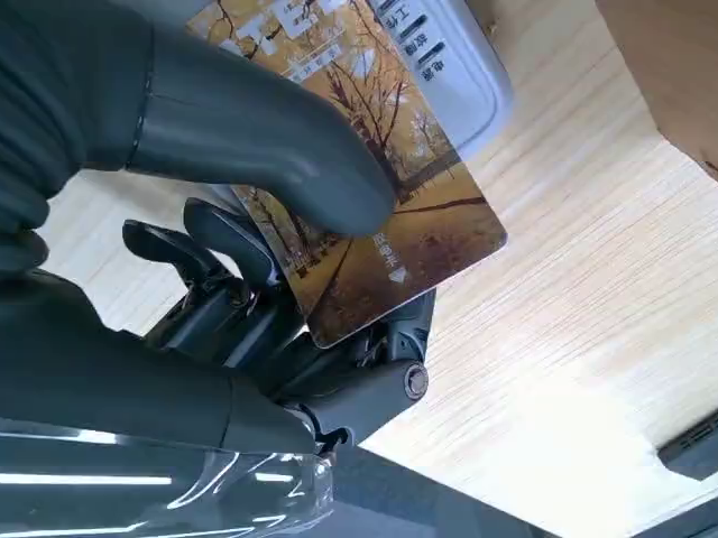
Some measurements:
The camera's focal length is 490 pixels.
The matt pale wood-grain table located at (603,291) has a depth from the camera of 22.1 centimeters.
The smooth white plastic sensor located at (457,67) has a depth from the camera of 12.7 centimeters.
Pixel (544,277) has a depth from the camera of 20.9 centimeters.
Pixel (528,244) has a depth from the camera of 19.7 centimeters.
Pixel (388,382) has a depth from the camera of 11.9 centimeters.
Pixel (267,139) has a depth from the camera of 8.0 centimeters.
